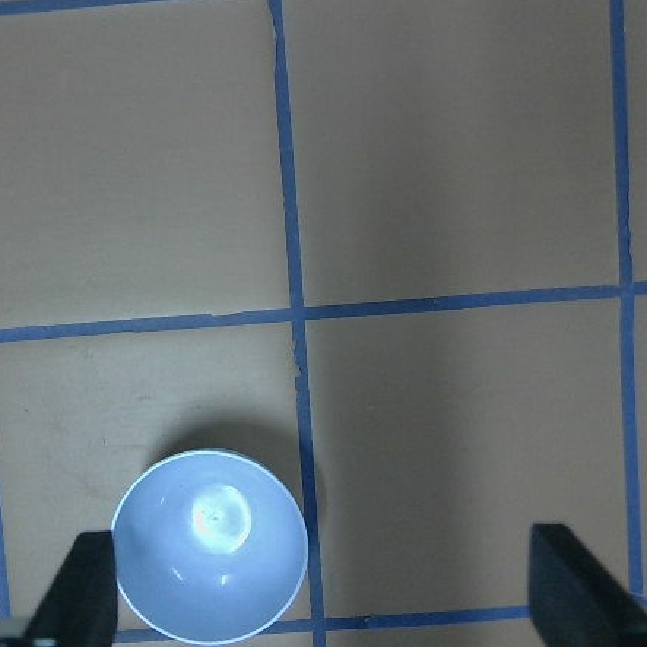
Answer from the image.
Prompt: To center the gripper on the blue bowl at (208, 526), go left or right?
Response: left

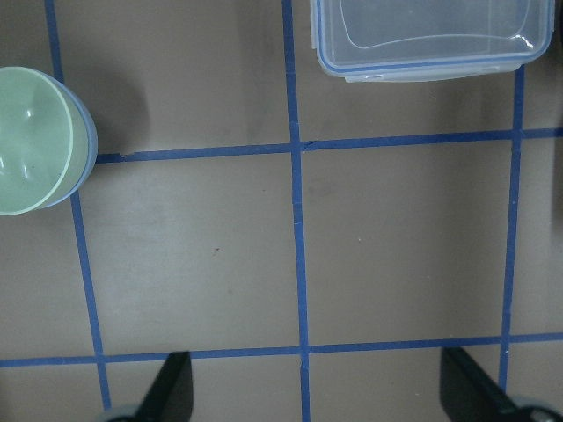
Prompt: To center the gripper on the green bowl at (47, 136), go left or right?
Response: left

